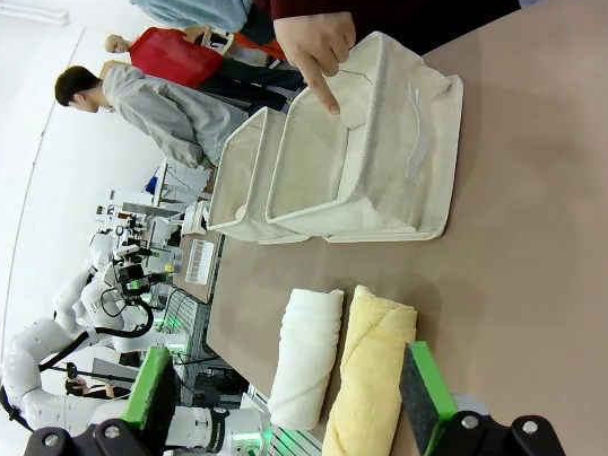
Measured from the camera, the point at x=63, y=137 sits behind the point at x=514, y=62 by 411.0 cm.
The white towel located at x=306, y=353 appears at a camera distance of 55.9 cm.
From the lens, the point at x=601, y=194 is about 29.1 cm away.
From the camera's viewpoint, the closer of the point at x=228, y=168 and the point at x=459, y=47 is the point at x=459, y=47.
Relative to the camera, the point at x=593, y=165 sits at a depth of 30.2 cm.
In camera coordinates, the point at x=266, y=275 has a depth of 90.3 cm.
